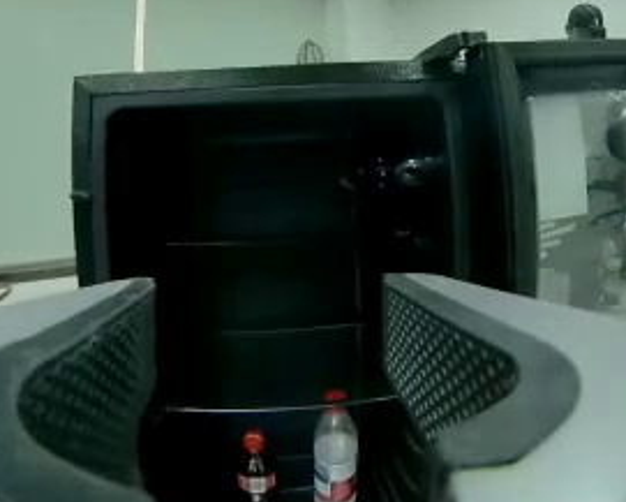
Q: From where the camera stands, is pixel 24,56 or pixel 541,163 closer? Tell me briefly.
A: pixel 541,163
Q: Estimate the distance that separates pixel 15,98 and pixel 363,3. Answer in a sentence.
A: It comes to 297 centimeters.
Q: When you look at this photo, can you tell me which of the two, pixel 382,31 or pixel 15,98, is positioned farther away from the camera that took it? Tell me briefly.
A: Looks like pixel 382,31.
